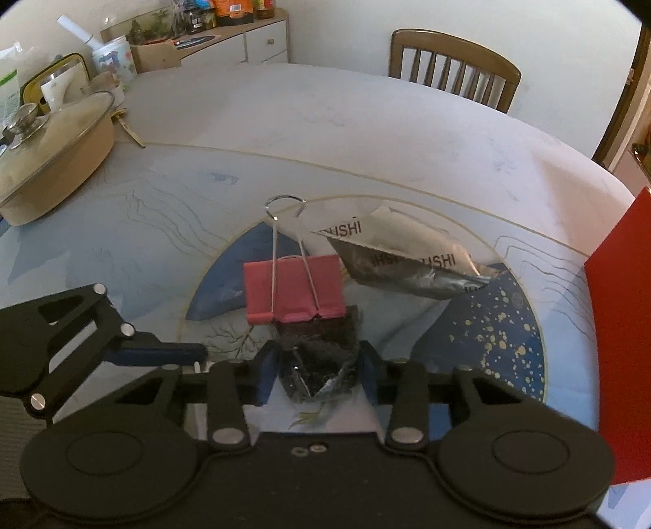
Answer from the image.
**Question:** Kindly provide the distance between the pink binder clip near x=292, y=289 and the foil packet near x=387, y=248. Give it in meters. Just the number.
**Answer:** 0.050

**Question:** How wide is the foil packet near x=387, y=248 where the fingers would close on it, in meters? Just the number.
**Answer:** 0.039

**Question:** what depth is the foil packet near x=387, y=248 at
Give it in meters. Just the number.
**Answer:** 0.146

